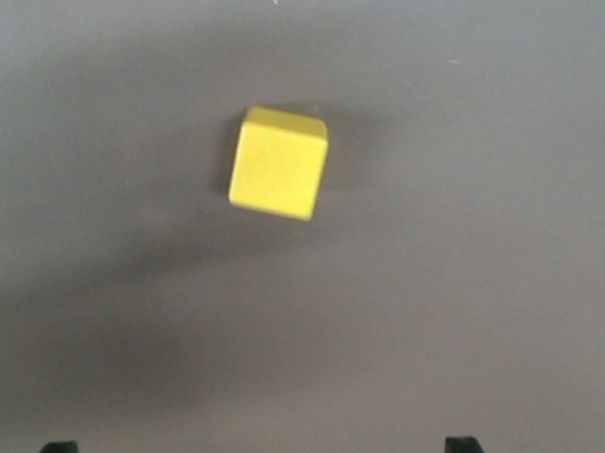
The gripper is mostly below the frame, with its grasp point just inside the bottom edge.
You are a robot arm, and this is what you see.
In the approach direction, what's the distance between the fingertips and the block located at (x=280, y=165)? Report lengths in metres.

0.214 metres

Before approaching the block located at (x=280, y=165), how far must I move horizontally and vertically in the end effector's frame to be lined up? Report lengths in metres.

left by 0.001 metres, up by 0.072 metres

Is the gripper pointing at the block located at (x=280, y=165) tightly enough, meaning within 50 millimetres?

nope

